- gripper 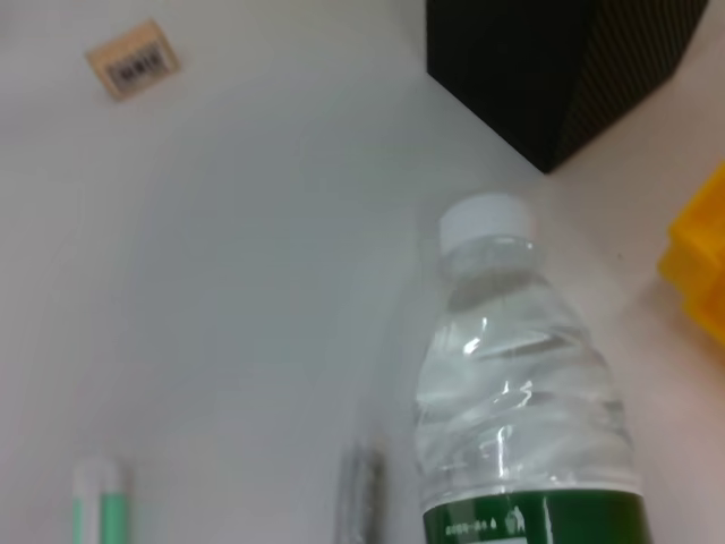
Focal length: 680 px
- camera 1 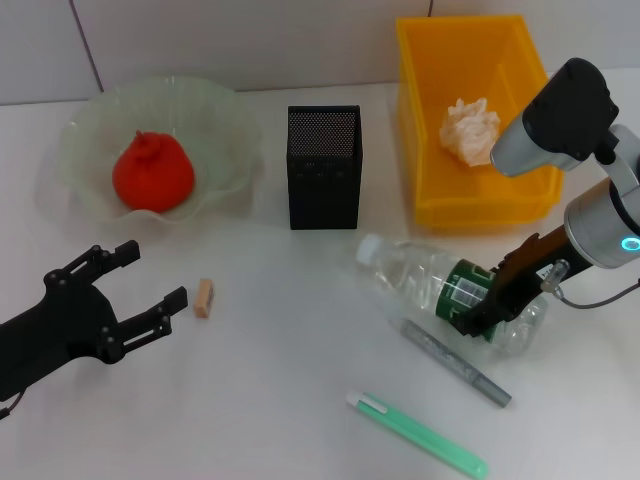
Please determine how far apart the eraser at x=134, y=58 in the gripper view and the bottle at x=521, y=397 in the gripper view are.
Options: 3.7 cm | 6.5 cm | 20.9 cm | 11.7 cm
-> 20.9 cm
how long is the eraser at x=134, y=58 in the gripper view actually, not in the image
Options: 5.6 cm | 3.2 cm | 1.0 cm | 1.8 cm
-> 3.2 cm
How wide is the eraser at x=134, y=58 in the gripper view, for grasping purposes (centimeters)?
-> 2.2 cm.
